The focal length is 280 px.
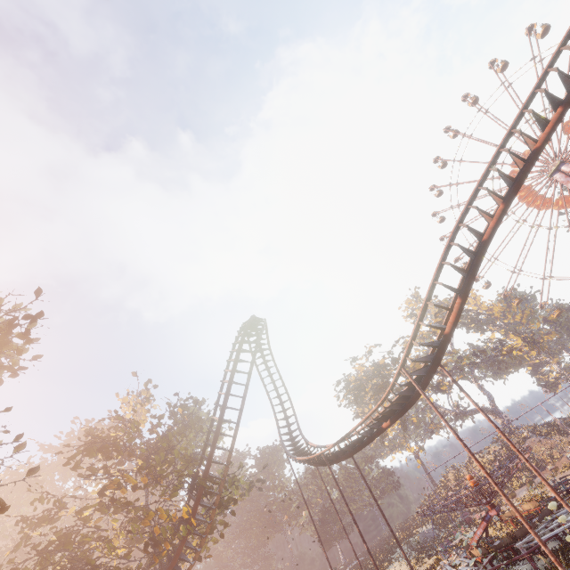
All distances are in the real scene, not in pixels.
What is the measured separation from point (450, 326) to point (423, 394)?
10.9ft

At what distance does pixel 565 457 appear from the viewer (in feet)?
121

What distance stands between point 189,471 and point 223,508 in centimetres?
550

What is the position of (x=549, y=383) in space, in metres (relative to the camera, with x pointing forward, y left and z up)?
(64.06, -59.36, -22.12)

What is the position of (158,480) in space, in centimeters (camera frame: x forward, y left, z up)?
(2064, 913, -1416)

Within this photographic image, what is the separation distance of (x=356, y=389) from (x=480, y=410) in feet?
131

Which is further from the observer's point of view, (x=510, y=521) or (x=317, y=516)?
(x=317, y=516)

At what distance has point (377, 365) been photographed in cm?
4925

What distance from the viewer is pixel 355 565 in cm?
4534

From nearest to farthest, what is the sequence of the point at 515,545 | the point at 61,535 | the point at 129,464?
1. the point at 515,545
2. the point at 61,535
3. the point at 129,464

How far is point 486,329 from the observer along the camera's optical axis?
7144cm

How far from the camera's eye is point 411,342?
43.5 feet

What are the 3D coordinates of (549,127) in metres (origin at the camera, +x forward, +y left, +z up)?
(12.17, -11.28, 6.71)

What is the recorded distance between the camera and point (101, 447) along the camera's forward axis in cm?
2030

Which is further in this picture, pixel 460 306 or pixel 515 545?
pixel 515 545

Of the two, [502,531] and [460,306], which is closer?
[460,306]

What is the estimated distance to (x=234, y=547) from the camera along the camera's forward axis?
7688 cm

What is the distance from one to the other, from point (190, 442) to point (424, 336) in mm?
45502

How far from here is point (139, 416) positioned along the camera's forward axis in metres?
26.8

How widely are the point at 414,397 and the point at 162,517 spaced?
681 inches

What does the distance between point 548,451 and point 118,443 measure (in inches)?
2109

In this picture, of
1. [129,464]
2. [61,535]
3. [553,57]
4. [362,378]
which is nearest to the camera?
[553,57]

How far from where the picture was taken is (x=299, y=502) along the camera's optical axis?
65.0 m
